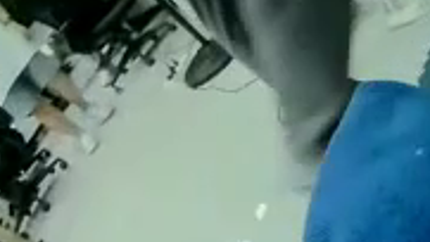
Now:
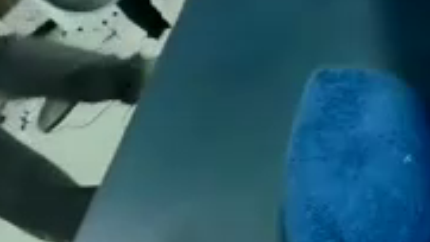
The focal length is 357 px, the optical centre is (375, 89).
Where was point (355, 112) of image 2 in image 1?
moved
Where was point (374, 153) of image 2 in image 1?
moved
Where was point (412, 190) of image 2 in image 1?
on the gripper
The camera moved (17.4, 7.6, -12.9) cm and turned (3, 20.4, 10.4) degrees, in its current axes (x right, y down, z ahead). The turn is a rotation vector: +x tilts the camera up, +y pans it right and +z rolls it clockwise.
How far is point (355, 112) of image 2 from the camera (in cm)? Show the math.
Same point in image 1: it moved, so can't triangulate
Depth ≈ 13.2 cm
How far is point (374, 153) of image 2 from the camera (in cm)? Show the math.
Same point in image 1: it moved, so can't triangulate
Depth ≈ 12.3 cm
